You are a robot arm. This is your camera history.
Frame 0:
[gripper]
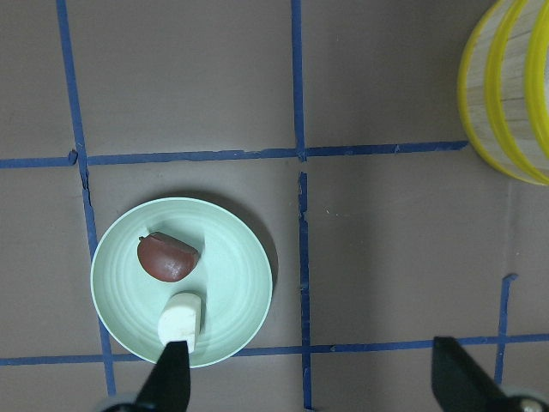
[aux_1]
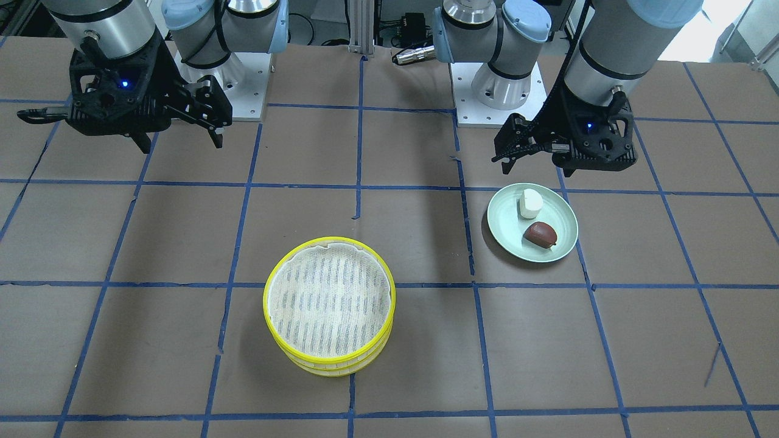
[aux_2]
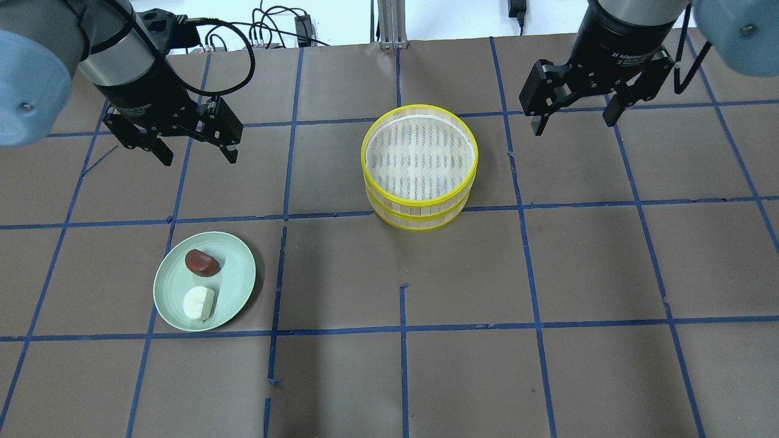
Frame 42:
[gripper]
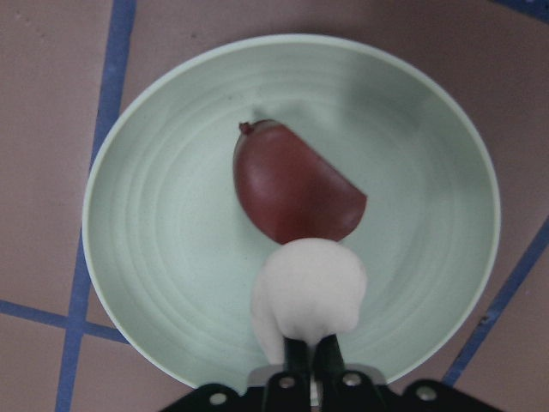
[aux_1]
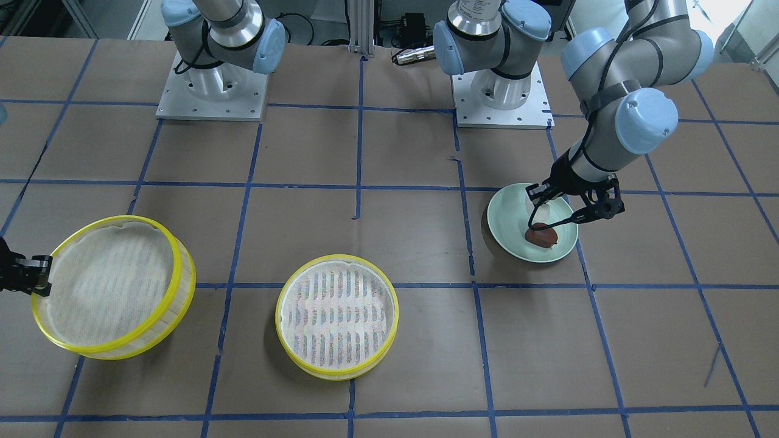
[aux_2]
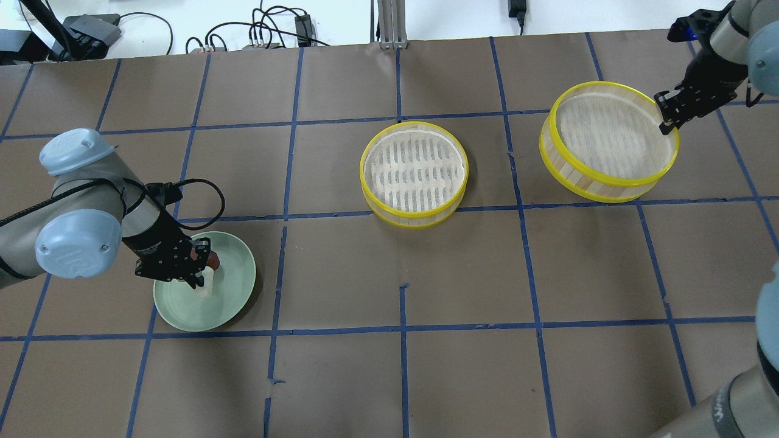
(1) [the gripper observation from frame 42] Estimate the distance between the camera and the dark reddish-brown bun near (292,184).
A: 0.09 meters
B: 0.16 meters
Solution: B
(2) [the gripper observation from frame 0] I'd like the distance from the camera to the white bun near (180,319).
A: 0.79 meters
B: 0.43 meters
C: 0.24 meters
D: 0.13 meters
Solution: B
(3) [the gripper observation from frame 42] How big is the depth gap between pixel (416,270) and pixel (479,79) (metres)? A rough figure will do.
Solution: 0.03 meters
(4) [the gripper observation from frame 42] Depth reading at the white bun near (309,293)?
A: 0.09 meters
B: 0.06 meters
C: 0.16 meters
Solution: C
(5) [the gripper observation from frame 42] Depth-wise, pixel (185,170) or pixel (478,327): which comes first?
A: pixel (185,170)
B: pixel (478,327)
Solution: A
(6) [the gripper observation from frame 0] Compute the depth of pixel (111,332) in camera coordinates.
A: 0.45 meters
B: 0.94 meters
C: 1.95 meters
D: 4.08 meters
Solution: A
